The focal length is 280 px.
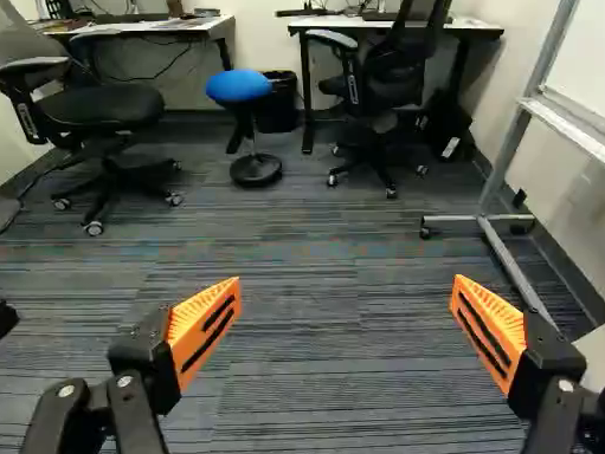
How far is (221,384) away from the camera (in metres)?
0.958

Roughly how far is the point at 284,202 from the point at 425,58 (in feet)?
3.352

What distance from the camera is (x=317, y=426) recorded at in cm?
83.9

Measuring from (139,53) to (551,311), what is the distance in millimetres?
3026

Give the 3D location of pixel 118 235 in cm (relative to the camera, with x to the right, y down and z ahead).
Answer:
(-90.2, 4.1, 153.0)

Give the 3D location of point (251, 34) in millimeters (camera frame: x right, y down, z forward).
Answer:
(-365, -1407, 2087)

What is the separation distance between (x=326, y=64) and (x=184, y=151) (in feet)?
4.089

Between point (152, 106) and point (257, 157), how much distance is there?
593 mm

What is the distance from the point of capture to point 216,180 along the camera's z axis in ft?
6.092

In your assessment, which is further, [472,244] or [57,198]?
[57,198]

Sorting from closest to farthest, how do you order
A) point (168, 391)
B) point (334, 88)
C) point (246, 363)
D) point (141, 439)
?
point (141, 439) < point (168, 391) < point (246, 363) < point (334, 88)

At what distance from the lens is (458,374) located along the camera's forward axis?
0.884 m

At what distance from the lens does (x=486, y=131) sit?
1679 millimetres

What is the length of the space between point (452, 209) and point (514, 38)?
3.268 ft

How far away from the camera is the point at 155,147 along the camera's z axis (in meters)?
2.218

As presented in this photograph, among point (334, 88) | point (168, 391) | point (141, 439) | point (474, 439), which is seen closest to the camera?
point (141, 439)

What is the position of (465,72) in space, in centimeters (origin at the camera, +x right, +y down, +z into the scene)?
(119.5, -113.9, 190.5)

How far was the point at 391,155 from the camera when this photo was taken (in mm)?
1961

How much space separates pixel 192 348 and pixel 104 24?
2411 mm

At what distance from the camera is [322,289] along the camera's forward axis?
3.893 ft

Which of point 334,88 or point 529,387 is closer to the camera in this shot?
point 529,387

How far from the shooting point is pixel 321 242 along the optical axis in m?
1.379

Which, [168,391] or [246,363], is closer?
[168,391]
